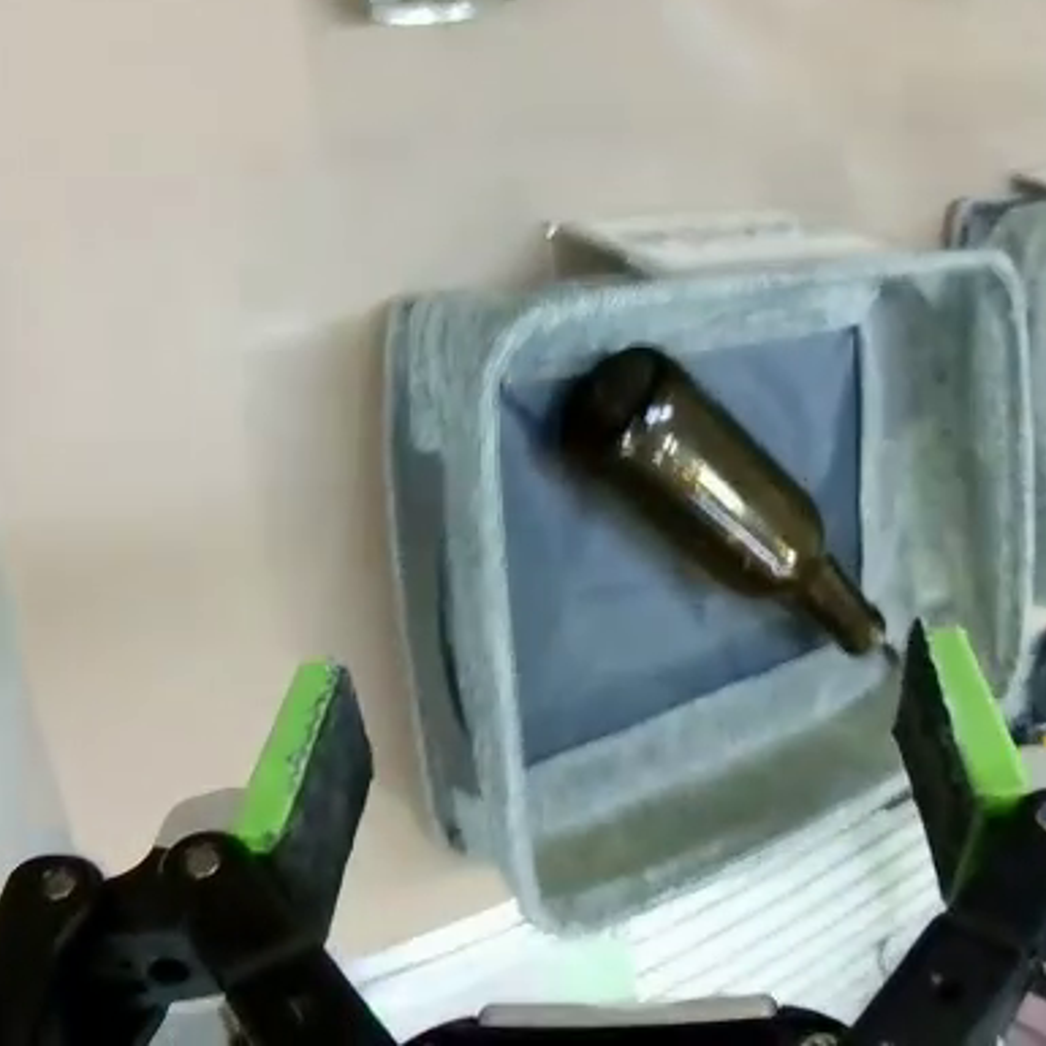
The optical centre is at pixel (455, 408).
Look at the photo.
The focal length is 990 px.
**Question:** How is the brown bottle positioned relative to the camera? Give its x, y, z in cm, where the axes are x right, y down, z forward.
**Answer:** (10.0, 3.6, 36.7)

